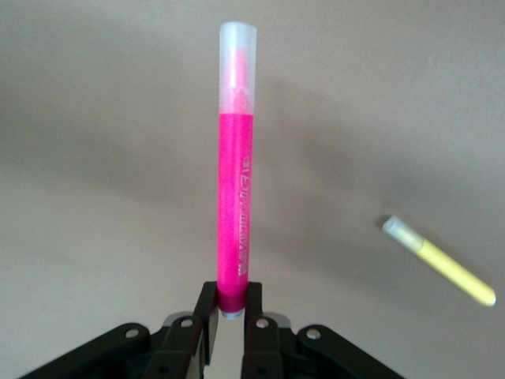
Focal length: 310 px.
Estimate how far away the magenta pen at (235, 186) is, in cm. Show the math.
Actual size ≈ 12.9 cm
Edges: (233, 318), (238, 23)
Apparent size = √((238 - 233)² + (318 - 23)²) = 295 px
Depth = focal length × actual size / apparent size = 310 × 12.9 / 295 = 13.6 cm
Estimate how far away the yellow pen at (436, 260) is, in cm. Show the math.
Actual size ≈ 1.8 cm
Edges: (432, 267), (443, 251)
Apparent size = √((443 - 432)² + (267 - 251)²) = 19 px
Depth = focal length × actual size / apparent size = 310 × 1.8 / 19 = 29.4 cm
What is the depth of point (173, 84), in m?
0.25
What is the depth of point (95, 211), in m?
0.30
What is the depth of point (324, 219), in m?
0.28
